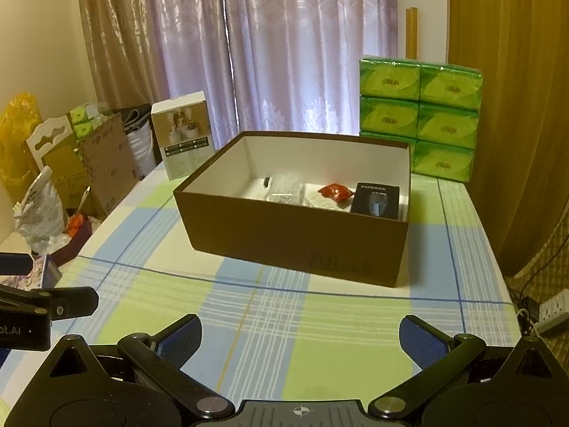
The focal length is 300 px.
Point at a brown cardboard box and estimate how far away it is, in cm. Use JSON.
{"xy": [342, 244], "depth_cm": 38.6}
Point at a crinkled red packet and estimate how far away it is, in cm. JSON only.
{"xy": [336, 191], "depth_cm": 55.4}
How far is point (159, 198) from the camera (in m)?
0.640
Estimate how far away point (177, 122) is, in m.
0.612
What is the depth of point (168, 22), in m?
1.172
